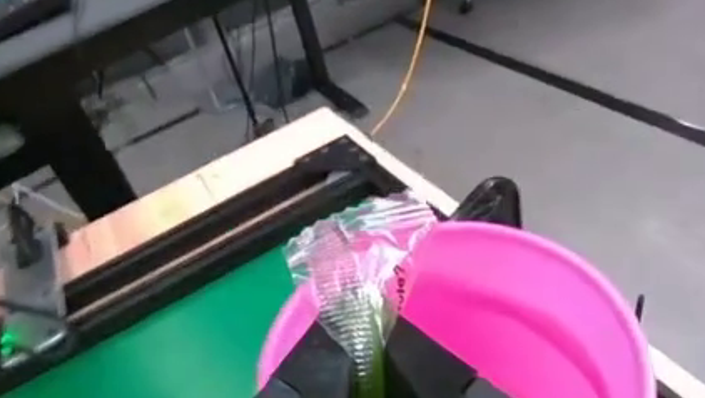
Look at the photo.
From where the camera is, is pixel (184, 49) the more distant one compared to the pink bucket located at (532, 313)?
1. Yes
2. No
1. Yes

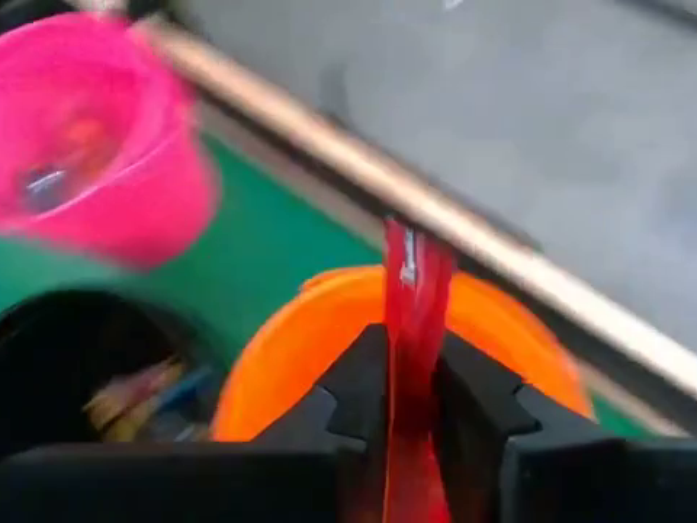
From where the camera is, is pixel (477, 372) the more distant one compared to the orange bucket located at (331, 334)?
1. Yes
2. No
2. No

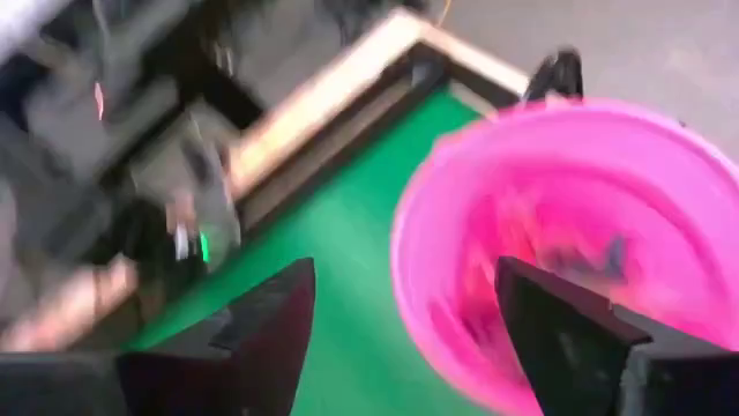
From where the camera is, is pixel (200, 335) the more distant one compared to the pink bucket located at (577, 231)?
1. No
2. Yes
1. No

